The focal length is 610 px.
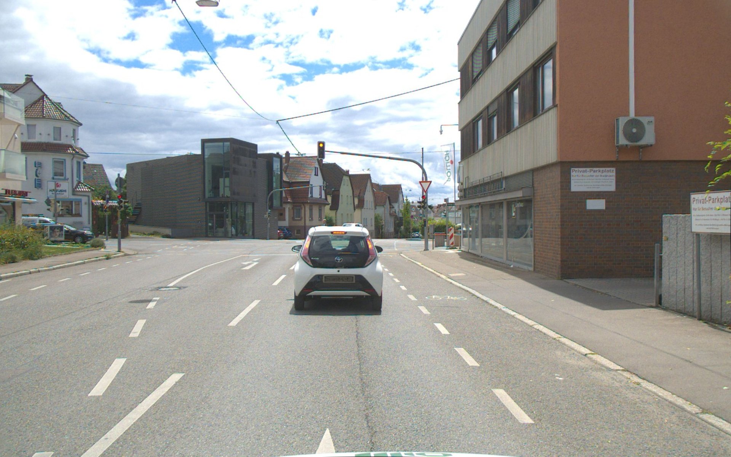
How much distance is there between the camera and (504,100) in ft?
74.7

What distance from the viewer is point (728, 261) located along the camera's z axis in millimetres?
9168

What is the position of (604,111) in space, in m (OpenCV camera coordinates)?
(6.16, -2.85, 16.22)

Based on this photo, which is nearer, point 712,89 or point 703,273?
point 703,273

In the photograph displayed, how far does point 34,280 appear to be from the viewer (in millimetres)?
17940

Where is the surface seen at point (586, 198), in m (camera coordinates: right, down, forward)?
(5.72, -0.66, 16.36)

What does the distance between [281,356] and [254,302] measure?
16.4ft

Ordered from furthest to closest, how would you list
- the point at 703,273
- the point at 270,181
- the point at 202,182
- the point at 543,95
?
the point at 270,181, the point at 202,182, the point at 543,95, the point at 703,273

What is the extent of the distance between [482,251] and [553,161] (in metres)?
11.2

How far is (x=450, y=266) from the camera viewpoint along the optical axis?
75.7 ft

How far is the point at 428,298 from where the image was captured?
1325 cm

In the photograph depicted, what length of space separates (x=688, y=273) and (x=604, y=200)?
629cm

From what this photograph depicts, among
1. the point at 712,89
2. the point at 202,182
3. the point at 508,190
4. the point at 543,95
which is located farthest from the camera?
the point at 202,182

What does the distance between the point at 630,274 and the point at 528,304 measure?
5757 millimetres

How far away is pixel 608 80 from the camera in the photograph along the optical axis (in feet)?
53.2

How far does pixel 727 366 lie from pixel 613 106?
10883 millimetres

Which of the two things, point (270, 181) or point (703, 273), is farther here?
point (270, 181)

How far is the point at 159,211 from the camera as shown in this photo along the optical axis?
68.7 metres

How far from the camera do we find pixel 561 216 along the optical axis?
16.4 m

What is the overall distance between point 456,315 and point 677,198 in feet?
29.4

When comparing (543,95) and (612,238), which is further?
(543,95)

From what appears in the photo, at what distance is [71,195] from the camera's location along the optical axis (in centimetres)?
5565

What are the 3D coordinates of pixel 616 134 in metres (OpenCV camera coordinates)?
(6.32, -2.22, 15.88)
